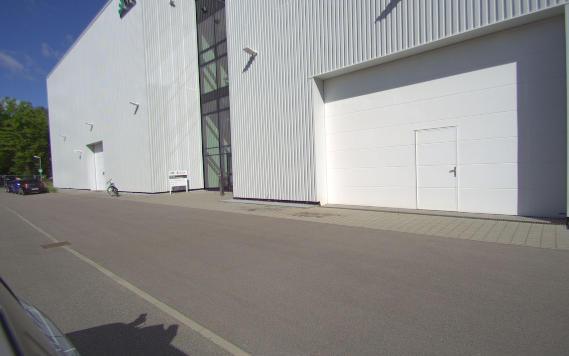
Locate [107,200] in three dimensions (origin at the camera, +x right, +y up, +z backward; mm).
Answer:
(-10595, -1395, -18150)

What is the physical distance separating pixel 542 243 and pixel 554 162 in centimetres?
283

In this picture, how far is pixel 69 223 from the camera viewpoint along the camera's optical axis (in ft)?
33.4

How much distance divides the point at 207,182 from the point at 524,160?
1886cm

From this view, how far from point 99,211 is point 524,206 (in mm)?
15261

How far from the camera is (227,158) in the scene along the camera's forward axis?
19697mm

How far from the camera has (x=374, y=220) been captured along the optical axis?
24.6 feet

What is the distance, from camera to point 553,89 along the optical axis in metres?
6.57

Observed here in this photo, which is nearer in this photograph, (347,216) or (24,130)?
(347,216)

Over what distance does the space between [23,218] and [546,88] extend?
17725 millimetres

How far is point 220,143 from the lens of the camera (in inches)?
916

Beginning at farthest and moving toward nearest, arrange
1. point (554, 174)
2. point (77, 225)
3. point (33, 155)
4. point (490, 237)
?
point (33, 155)
point (77, 225)
point (554, 174)
point (490, 237)

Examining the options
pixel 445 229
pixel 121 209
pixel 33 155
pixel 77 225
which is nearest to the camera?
pixel 445 229

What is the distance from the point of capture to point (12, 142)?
1892 inches

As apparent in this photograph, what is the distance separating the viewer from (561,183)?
6525 mm

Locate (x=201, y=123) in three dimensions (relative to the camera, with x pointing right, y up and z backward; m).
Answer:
(-5.89, 3.85, -22.01)

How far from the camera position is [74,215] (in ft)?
40.1

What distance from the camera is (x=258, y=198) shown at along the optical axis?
12.3 meters

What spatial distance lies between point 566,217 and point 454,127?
304 cm

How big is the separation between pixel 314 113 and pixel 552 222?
6773 millimetres

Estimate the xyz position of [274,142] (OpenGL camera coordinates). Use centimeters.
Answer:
(-21, 129, -1150)

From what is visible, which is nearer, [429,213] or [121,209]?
[429,213]

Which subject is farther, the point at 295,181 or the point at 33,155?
the point at 33,155
